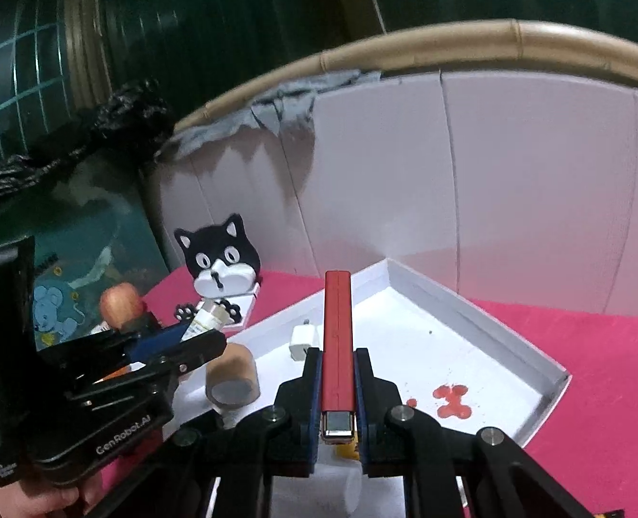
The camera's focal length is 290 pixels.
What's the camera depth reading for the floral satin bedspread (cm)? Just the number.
No floral satin bedspread in view
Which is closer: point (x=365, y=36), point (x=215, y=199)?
point (x=365, y=36)
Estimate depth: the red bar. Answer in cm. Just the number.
11.0
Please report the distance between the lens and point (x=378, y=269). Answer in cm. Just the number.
34.6
